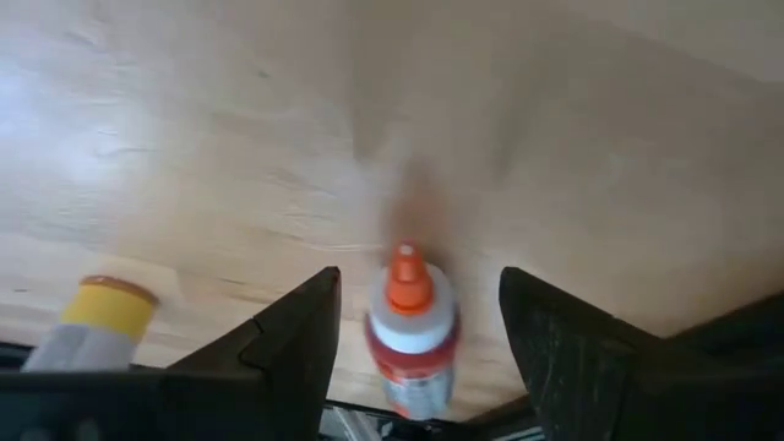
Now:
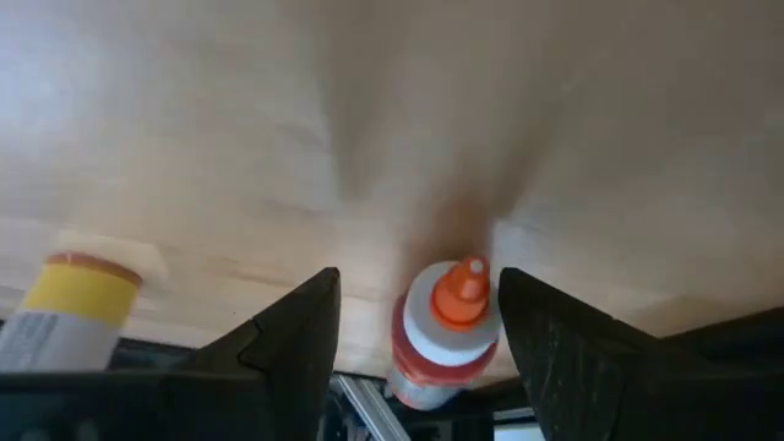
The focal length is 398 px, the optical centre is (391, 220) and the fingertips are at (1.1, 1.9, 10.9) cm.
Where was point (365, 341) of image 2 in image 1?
[360, 367]
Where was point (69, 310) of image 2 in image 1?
[97, 323]
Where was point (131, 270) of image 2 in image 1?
[151, 292]
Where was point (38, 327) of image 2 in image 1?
[72, 338]
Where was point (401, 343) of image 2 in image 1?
[376, 346]
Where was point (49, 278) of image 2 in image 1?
[83, 296]
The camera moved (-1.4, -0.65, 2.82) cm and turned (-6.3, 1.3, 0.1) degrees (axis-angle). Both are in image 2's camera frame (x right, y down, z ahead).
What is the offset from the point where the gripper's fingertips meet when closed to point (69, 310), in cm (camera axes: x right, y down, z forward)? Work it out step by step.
Match in image 1: (97, 323)
Lens distortion: small
Without the rotation = (97, 323) rotated by (6.3, -1.3, -0.1) degrees = (90, 279)
Parallax in y = 279 - 310 = -31 px
Pixels from centre = 279 - 220 = 59 px
Depth = (focal length * move down - pixels from centre * move ahead) / parallax = (398 * (-0.65) - 59 * 2.82) / (-31) = (-258.7 - 166.38) / (-31) = -425.08 / (-31) = 13.7 cm
Right of the camera ≈ -11.3 cm
Down from the camera ≈ 3.1 cm
From the fingertips = (right, down, depth) - fingertips = (-11.3, 3.1, 13.7) - (1.1, 1.9, 10.9) = (-12.4, 1.2, 2.8) cm
Between the fingers? no
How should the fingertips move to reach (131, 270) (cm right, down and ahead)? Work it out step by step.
Match in image 1: (151, 292)
Lens distortion: small
Without the rotation = (151, 292) rotated by (6.3, -1.3, -0.1) degrees = (142, 249)
Parallax in y = 249 - 270 = -21 px
Pixels from centre = 249 - 220 = 29 px
Depth = (focal length * move down - pixels from centre * move ahead) / parallax = (398 * (-0.65) - 29 * 2.82) / (-21) = (-258.7 - 81.78) / (-21) = -340.48 / (-21) = 16.2 cm
Right of the camera = (x - centre x) * depth / focal length = (131 - 391) * 16.2 / 398 = -10.6 cm
Down from the camera = (y - centre y) * depth / focal length = (270 - 220) * 16.2 / 398 = 2.0 cm
From the fingertips = (right, down, depth) - fingertips = (-10.6, 2.0, 16.2) - (1.1, 1.9, 10.9) = (-11.7, 0.1, 5.3) cm
Between the fingers? no
